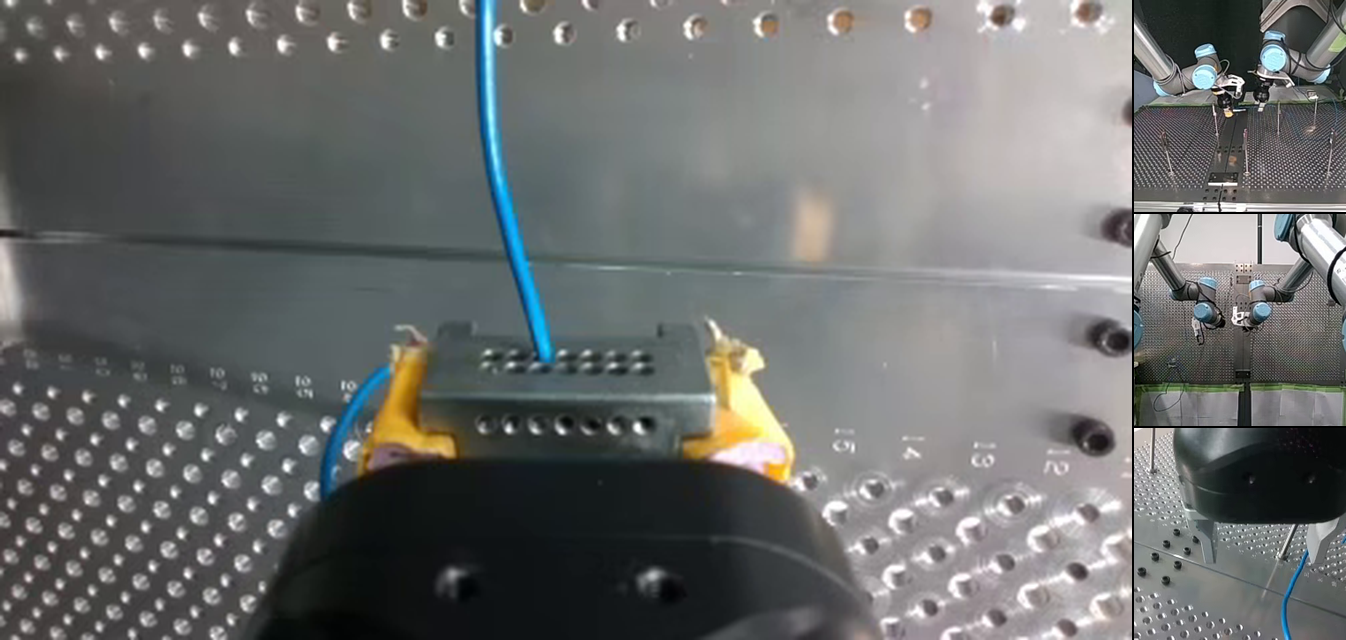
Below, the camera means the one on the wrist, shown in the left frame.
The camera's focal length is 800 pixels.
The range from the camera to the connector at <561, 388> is 11.5 centimeters.
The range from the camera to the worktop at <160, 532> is 35.8 centimeters.
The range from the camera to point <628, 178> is 25.3 centimeters.
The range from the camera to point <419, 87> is 26.5 centimeters.
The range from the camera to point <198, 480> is 34.3 centimeters.
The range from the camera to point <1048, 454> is 23.9 centimeters.
